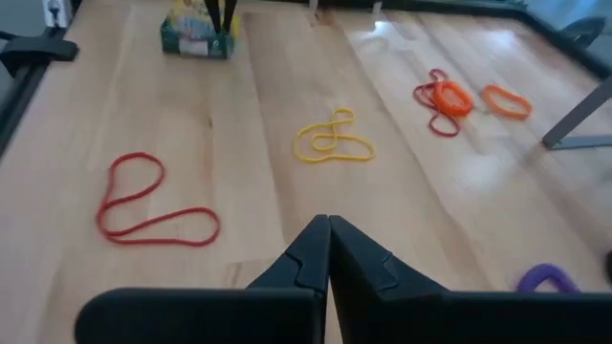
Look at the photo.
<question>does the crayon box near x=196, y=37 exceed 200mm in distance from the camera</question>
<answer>Yes</answer>
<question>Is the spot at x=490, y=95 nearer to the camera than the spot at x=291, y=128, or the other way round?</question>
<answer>The spot at x=291, y=128</answer>
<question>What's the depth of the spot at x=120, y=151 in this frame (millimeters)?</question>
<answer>Approximately 246mm</answer>
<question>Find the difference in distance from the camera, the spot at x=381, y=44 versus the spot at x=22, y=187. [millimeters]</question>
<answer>Approximately 222mm</answer>
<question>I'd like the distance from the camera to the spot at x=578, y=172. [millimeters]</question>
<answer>Approximately 319mm</answer>
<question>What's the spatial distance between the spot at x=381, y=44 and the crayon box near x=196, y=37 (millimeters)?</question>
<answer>Approximately 249mm</answer>
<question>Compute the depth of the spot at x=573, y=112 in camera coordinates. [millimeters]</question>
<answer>Approximately 307mm</answer>
